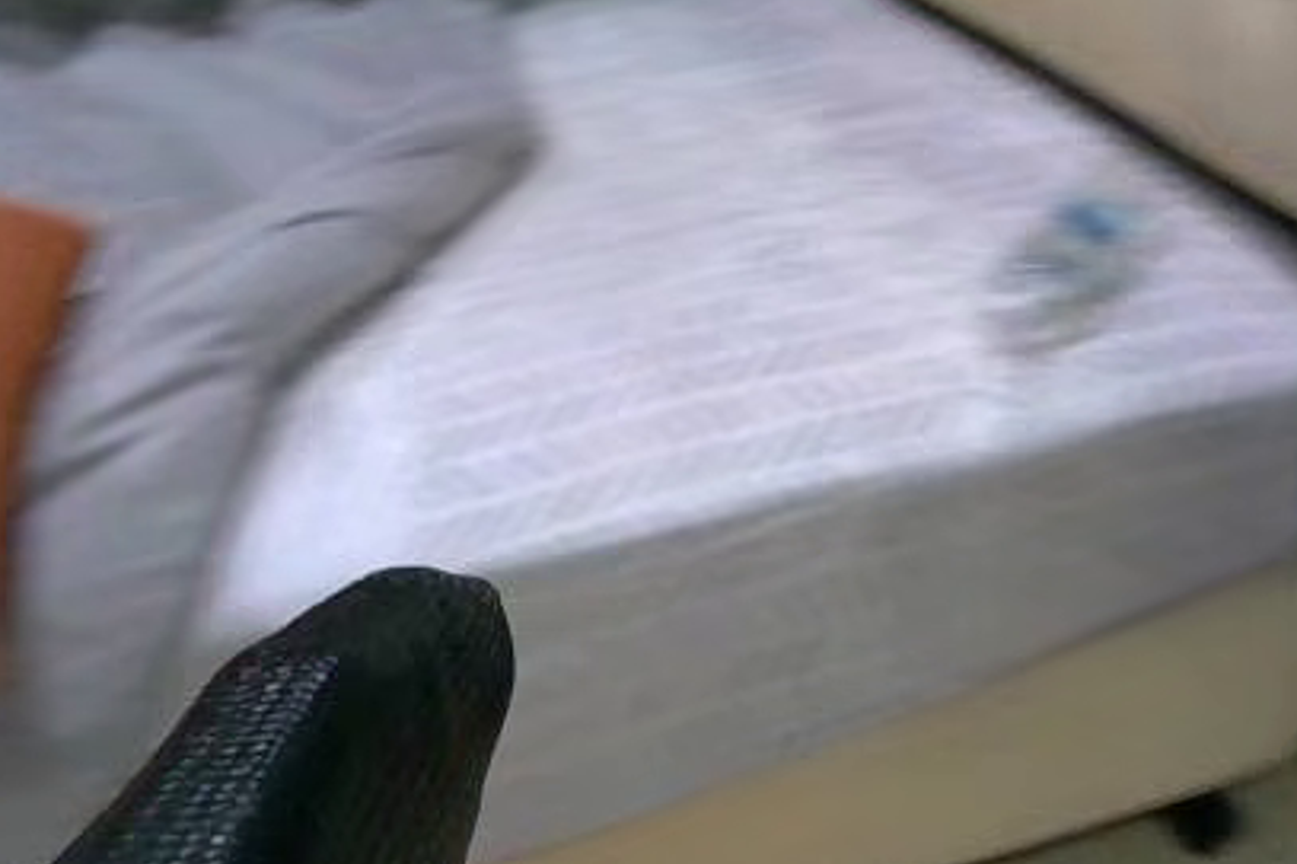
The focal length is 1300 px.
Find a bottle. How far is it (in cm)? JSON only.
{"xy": [1081, 263], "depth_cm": 81.0}
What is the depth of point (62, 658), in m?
0.574
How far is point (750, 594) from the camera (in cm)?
71.0
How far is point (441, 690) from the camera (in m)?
0.087
